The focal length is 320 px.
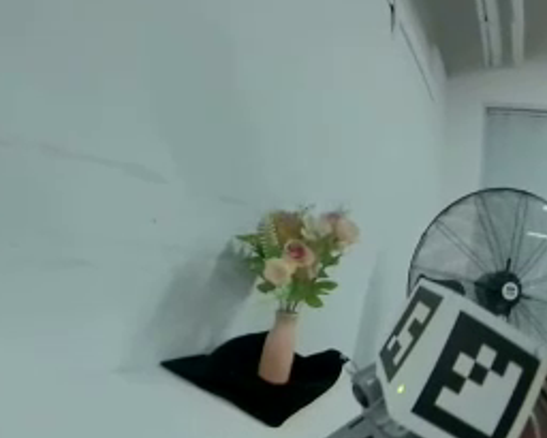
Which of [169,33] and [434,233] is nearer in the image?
[169,33]

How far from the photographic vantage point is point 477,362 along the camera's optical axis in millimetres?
131

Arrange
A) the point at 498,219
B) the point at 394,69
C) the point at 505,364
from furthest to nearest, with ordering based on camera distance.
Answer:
the point at 394,69 → the point at 498,219 → the point at 505,364

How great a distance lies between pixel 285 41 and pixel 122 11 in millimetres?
411

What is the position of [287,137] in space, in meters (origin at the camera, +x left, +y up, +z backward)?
(-0.033, 0.185, -0.755)

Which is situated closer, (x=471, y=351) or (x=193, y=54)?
(x=471, y=351)

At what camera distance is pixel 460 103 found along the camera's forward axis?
254.7 cm

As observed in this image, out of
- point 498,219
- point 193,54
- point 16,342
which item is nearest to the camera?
point 16,342

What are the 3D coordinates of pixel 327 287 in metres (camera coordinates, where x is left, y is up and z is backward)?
(-0.087, -0.104, -0.502)

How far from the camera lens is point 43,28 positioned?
32.9 centimetres

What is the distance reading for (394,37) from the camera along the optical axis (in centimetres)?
141.5

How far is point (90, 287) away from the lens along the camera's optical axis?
0.39 metres

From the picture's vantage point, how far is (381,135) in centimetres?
127.3

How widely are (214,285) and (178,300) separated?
0.291 ft

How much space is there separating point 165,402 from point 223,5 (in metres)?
0.69

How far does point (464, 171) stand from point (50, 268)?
107.49 inches

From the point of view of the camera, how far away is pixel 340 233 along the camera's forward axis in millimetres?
476

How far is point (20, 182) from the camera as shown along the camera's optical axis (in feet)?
1.03

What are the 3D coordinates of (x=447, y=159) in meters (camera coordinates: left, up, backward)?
(-1.337, 0.491, -2.482)

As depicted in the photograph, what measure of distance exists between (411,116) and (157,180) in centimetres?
151.9

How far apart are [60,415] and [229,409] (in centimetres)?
22.9

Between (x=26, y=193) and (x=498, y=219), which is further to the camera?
(x=498, y=219)

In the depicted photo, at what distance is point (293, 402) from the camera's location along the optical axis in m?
0.45
